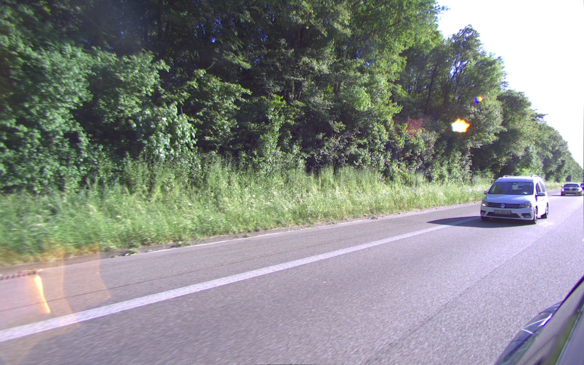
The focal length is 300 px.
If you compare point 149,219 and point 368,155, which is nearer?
point 149,219

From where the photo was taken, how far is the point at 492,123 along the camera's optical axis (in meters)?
28.7

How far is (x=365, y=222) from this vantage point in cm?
1093

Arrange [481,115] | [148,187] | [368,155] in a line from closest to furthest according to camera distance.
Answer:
[148,187]
[368,155]
[481,115]

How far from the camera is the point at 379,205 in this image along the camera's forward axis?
14.0 meters

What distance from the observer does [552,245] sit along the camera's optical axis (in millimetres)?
7102

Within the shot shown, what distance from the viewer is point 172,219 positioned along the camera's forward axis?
8360mm

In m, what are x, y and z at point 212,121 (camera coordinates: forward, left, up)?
(12.78, 3.19, 2.35)

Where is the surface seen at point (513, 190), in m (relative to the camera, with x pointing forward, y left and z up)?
(13.04, -9.72, -0.46)

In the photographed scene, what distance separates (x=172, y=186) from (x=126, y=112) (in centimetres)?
279

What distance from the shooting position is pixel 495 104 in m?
31.7

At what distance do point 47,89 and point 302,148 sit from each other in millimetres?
11617

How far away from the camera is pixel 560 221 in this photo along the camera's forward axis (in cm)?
1137

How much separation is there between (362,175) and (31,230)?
50.9 ft

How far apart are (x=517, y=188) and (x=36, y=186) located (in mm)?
18309

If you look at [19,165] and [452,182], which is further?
[452,182]

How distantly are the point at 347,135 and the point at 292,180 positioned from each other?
6239 millimetres

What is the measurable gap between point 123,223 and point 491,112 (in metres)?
34.7

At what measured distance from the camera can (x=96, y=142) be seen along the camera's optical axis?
11.0 metres

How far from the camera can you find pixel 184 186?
36.8 ft

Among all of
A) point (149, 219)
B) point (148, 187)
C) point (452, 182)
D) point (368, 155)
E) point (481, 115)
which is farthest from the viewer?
point (481, 115)

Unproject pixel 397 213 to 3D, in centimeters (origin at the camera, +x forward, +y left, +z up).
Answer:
(1432, -520, -156)

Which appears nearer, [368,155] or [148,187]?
[148,187]
